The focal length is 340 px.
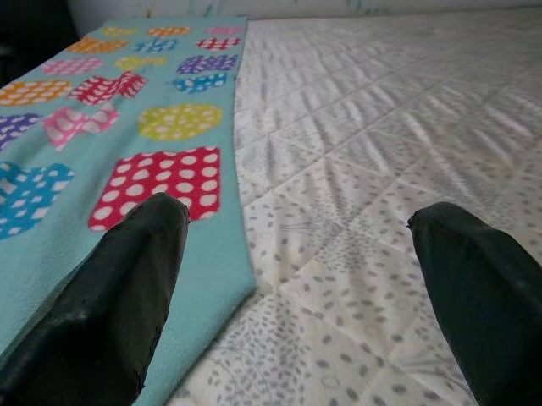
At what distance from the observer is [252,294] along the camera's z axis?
28.1 centimetres

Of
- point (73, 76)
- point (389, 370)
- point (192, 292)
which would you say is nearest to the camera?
point (389, 370)

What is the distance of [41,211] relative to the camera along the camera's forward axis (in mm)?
363

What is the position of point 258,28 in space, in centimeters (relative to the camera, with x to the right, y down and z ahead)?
(-3.9, -56.5, 111.3)

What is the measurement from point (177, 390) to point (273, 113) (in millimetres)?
441

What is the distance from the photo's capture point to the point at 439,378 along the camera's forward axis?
22.2cm

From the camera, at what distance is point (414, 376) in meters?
0.22

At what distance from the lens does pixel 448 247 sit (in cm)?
8.3

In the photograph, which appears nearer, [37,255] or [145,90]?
[37,255]

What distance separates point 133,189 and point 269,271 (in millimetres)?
198

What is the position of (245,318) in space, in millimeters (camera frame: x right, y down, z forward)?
(-20, 92, 264)

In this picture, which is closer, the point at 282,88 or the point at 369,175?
the point at 369,175

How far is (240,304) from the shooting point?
27.4cm

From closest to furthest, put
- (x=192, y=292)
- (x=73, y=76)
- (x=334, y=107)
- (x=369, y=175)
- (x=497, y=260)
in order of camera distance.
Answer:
1. (x=497, y=260)
2. (x=192, y=292)
3. (x=369, y=175)
4. (x=334, y=107)
5. (x=73, y=76)

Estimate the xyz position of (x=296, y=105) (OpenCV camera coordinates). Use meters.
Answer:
(0.046, -0.165, 0.592)

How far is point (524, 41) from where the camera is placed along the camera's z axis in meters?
0.91

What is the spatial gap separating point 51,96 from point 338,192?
22.98 inches

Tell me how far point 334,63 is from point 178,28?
573 millimetres

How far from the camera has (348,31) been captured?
1038mm

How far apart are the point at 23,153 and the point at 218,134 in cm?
26.7

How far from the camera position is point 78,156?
17.87 inches

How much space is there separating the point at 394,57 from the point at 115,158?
0.68 m

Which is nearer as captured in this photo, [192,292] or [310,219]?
[192,292]
